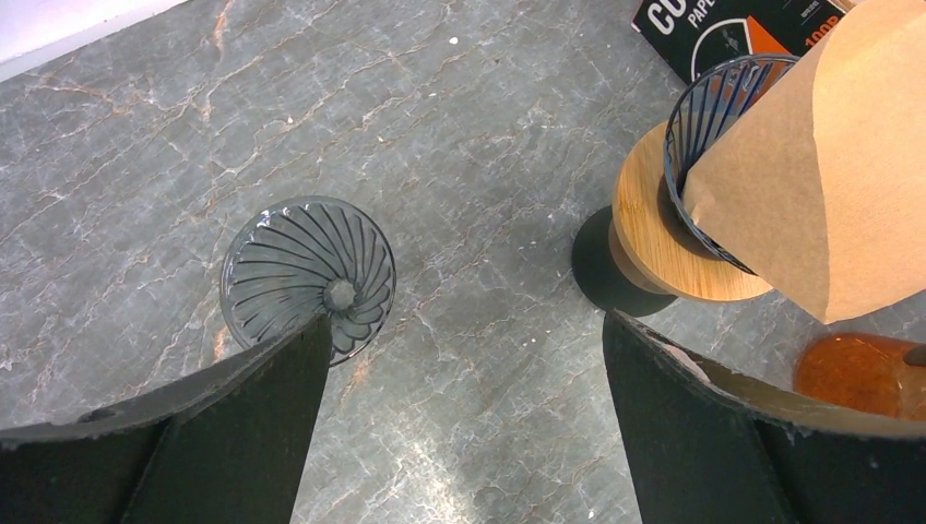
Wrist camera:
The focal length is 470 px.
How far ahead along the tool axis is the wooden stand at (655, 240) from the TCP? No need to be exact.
3 in.

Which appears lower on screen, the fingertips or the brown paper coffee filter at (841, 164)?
The fingertips.

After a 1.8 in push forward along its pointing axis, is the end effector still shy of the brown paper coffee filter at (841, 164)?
No.

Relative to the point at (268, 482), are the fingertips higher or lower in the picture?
Higher.

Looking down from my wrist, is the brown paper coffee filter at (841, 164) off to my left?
No.

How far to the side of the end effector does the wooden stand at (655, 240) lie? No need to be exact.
Right by 4 in.

